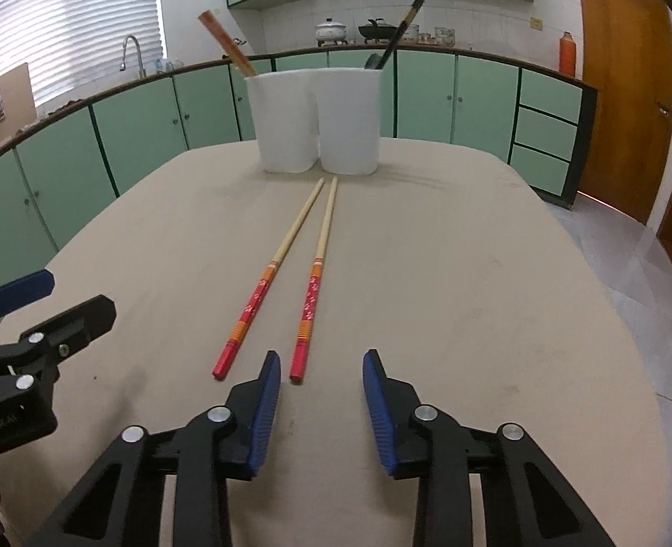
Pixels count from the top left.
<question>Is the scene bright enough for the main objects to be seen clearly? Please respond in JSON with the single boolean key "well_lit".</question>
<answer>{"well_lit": true}</answer>
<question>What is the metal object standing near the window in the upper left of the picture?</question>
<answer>A curved faucet</answer>
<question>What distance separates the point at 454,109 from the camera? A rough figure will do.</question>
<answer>1418 millimeters.</answer>
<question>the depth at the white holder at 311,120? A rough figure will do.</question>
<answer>293 millimeters.</answer>
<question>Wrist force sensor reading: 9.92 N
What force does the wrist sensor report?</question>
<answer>The wrist sensor reports a force of 9.92 N.</answer>
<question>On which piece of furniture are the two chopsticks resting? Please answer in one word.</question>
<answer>Table</answer>
